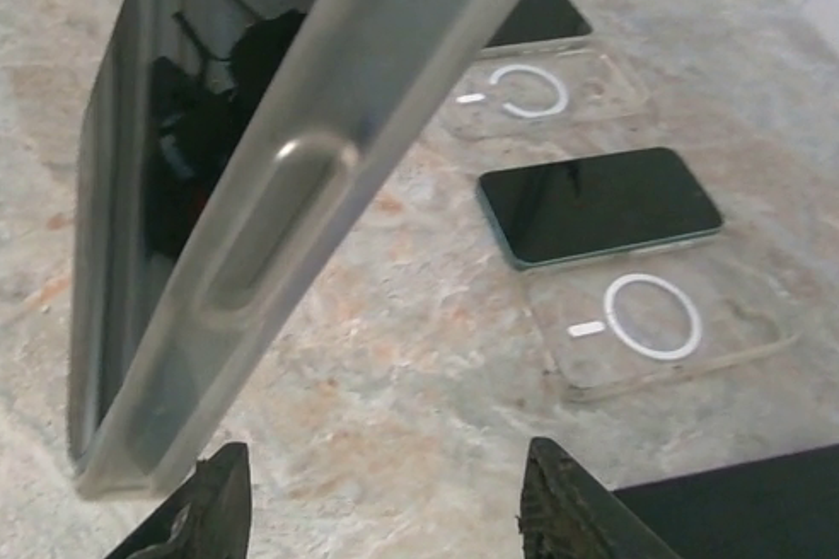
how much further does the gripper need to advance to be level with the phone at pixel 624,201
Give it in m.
The along-axis distance from the fingertips to the phone at pixel 624,201 works out to 0.307 meters.
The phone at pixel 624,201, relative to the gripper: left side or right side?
Relative to my fingers, the phone at pixel 624,201 is on my right.
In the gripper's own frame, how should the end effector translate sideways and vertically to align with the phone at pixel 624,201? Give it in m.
The alignment correction needed for the phone at pixel 624,201 in the end effector's frame is 0.147 meters right and 0.089 meters down.
